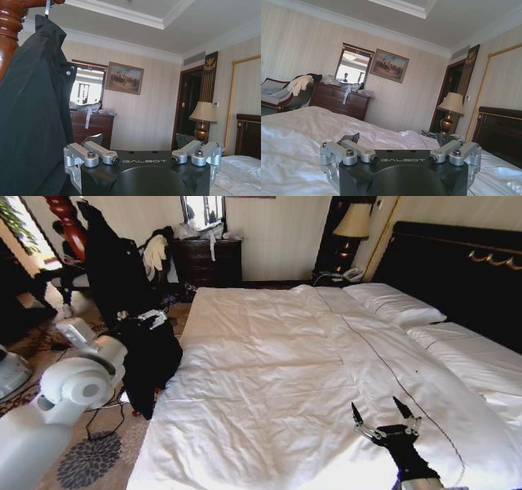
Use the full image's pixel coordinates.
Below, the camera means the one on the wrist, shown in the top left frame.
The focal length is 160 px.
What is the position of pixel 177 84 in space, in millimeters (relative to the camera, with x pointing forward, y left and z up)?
(4007, -1150, 385)

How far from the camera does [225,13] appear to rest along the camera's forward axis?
2158 millimetres

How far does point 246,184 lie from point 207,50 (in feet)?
8.713

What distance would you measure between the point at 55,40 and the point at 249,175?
1.725 meters

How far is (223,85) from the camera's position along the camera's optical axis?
264.6 cm

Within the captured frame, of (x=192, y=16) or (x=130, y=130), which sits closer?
(x=192, y=16)

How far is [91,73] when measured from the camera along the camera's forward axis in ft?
11.242

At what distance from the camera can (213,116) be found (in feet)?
8.253

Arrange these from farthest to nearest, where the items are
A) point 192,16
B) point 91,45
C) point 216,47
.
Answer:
point 91,45
point 216,47
point 192,16

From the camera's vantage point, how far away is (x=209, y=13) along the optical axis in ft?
7.209

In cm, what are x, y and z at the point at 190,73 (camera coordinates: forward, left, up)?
(368.1, -135.8, 62.6)

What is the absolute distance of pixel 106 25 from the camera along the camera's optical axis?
2.969 meters

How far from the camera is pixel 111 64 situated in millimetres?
3568

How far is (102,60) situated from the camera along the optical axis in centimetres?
353.9

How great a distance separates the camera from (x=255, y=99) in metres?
2.102

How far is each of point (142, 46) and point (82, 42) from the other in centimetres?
135.3

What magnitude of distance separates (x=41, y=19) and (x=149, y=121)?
3553 millimetres

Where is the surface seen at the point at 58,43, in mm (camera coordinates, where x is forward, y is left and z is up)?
(371, 170, 133)

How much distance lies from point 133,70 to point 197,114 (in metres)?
1.762

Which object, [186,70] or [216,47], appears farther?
[186,70]

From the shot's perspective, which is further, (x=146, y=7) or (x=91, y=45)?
(x=91, y=45)

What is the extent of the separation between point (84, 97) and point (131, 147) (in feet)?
5.065

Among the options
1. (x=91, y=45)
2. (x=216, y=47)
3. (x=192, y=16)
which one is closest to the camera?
(x=192, y=16)
